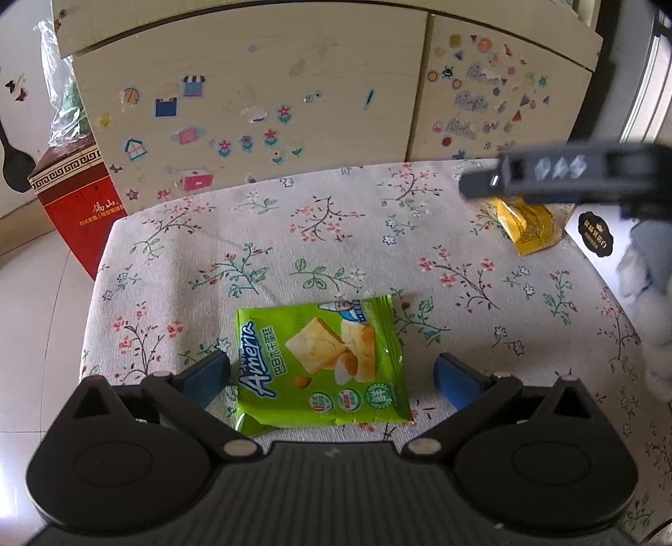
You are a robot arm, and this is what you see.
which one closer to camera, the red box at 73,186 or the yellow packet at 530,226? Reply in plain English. The yellow packet is closest.
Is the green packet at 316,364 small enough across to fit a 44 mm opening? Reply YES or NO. NO
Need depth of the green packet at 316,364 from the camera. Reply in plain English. It's 124 mm away.
